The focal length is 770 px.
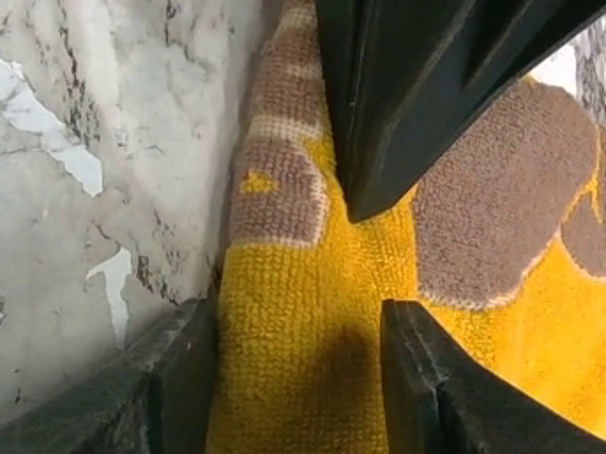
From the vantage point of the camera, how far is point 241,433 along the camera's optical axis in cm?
14.7

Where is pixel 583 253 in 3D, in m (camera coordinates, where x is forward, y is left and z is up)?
(0.249, -0.093, -0.009)

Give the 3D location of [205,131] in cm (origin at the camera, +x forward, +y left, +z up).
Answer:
(15.6, 2.0, 1.9)

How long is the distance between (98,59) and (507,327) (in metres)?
0.136

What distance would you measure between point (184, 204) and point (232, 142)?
18 mm

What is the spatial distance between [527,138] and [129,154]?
121mm

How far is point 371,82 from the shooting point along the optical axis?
145mm

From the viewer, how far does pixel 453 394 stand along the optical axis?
9.3 cm

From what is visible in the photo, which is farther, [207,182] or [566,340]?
[566,340]

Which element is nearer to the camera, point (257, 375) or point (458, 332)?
point (257, 375)

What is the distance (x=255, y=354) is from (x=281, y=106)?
0.050 meters

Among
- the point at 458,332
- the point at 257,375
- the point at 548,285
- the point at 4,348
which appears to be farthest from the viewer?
the point at 548,285

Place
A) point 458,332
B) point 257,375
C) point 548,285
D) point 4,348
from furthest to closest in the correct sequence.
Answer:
point 548,285
point 458,332
point 257,375
point 4,348

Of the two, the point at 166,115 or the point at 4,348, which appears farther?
the point at 166,115

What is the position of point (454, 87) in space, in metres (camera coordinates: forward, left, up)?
(0.151, -0.030, 0.028)

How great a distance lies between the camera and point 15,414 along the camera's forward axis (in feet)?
0.420

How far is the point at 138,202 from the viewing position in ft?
0.474

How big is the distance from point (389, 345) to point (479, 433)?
55mm

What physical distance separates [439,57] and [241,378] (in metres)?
0.070

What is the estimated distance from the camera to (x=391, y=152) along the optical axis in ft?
0.505

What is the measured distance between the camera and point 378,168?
0.511 feet

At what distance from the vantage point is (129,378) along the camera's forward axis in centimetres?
10.1

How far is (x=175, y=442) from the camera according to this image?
0.365 ft
